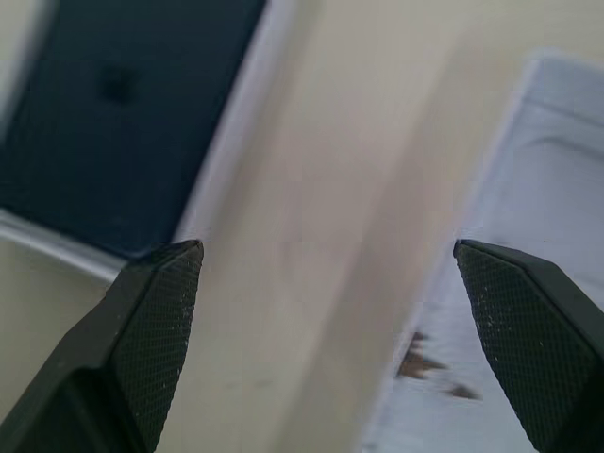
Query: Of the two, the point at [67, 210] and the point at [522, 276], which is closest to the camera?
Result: The point at [522, 276].
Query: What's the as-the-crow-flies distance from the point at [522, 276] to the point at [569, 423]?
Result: 2.6 cm.
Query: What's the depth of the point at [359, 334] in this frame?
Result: 13.3 cm.
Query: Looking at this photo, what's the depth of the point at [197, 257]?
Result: 9.9 cm.
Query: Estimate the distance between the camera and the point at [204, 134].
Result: 12.5 cm.
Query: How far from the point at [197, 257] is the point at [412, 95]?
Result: 9.9 cm.
